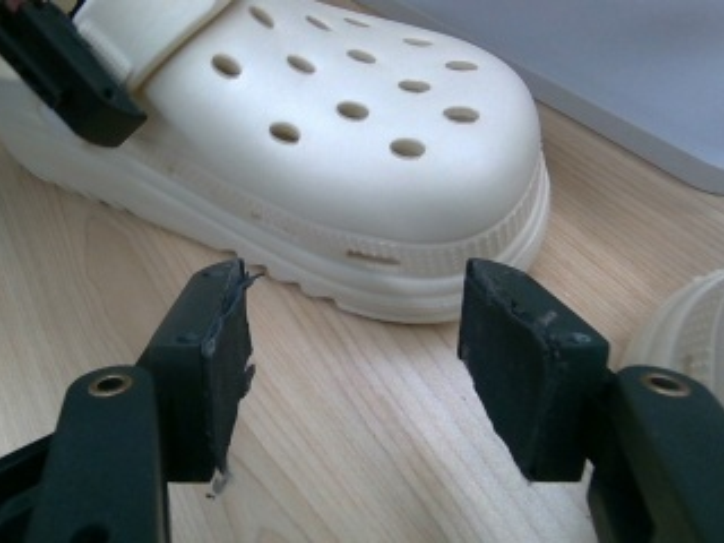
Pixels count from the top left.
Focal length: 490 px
What's the range from the camera to point [200, 381]? -> 0.07 m
Estimate how far from the lens point [197, 213] is. -> 0.18 m
Point [496, 417] to point [197, 213], how far? -> 0.14 m
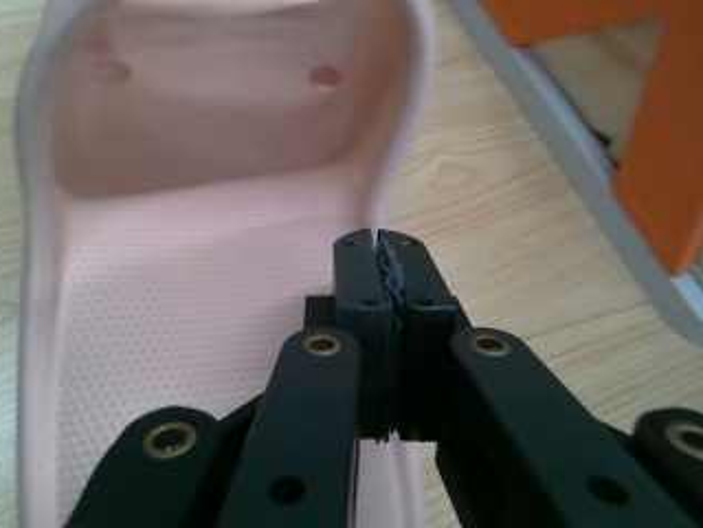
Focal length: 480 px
What's the range from the camera to point [196, 322]? -> 0.12 m
Estimate how far from the lens point [618, 203] is. -> 0.18 m
Point [251, 370] to point [570, 377], how far? -> 0.11 m
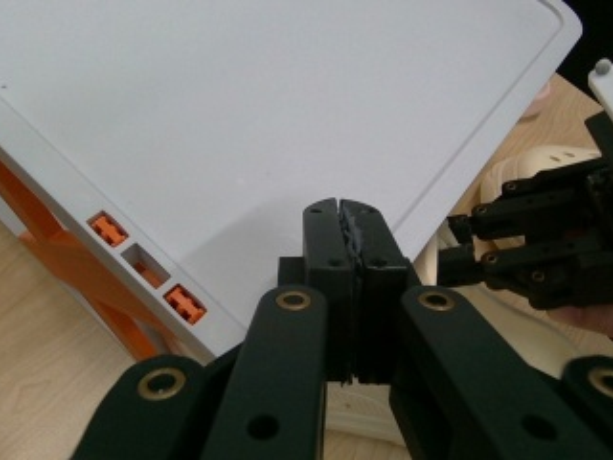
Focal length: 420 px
What's the range from the camera to point [569, 347]? -> 0.31 m
Estimate how far from the lens point [179, 273] is. -> 0.10 m
Point [569, 347] to point [332, 357], how far? -> 0.30 m
